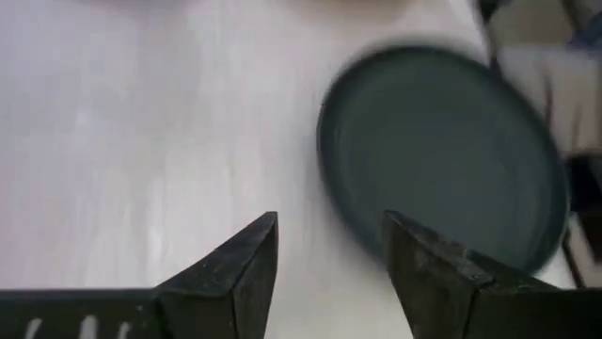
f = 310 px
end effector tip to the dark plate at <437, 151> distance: 16.6 centimeters.
